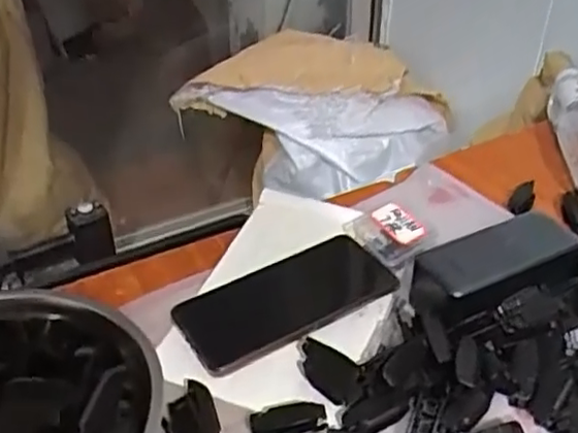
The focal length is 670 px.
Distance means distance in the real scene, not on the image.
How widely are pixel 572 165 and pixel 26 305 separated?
52.5cm

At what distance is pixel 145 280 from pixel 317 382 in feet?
0.629

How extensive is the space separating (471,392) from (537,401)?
0.148 ft

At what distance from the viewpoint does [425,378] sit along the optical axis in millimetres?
458

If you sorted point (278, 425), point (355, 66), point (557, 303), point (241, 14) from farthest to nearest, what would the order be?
point (241, 14) > point (355, 66) > point (557, 303) > point (278, 425)

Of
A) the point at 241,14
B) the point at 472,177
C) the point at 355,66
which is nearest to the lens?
the point at 472,177

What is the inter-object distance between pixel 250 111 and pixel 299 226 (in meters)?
0.713

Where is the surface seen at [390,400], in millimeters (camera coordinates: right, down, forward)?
(66, 119, 436)

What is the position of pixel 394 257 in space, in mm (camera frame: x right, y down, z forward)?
(87, 34, 555)

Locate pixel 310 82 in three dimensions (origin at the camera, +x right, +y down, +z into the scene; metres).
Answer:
(0.036, -0.230, 1.158)

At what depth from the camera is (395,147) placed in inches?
45.92

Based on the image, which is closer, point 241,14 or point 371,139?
point 371,139

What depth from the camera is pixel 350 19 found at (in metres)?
1.296

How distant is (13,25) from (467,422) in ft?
4.290

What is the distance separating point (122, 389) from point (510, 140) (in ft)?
1.631

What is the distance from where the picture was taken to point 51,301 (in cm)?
46.7

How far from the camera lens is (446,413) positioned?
1.419 ft

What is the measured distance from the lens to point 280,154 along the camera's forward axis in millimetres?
1241

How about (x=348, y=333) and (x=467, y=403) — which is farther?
(x=348, y=333)

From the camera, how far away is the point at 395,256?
1.824 ft

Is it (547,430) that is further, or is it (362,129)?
(362,129)

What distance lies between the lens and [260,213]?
58.5cm

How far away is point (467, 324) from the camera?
0.485 meters
